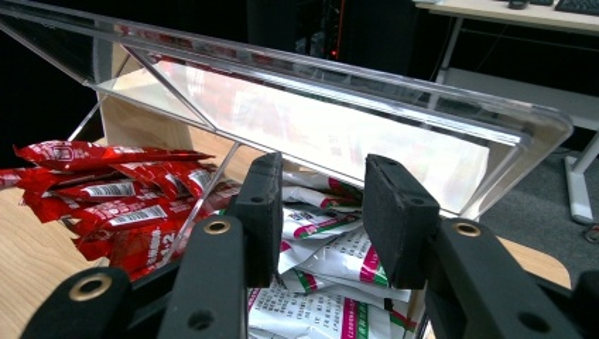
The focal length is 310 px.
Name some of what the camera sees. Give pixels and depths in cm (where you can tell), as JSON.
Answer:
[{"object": "white sachets", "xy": [332, 247], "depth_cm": 15.9}, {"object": "raised clear lid", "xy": [318, 116]}]

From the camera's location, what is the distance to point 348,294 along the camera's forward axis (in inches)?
6.44

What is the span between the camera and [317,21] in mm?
1714

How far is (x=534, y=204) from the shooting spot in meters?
1.36

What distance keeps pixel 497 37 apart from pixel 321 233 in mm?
1868

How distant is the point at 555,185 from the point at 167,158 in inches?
71.15

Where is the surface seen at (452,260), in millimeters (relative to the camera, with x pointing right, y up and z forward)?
(32, -19, 63)

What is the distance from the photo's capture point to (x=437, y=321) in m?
0.07

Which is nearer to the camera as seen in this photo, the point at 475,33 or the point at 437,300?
the point at 437,300

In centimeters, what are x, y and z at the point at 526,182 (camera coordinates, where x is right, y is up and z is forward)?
(110.3, -6.0, 147.0)

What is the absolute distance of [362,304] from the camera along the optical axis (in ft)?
0.54

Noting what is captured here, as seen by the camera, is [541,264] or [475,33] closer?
[541,264]

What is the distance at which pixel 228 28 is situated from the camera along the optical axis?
1310mm

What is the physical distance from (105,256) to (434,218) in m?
0.17

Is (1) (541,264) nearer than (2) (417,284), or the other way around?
(2) (417,284)

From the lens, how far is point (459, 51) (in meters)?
1.66

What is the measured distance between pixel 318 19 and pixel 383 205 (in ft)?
6.03

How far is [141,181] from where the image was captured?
192 mm
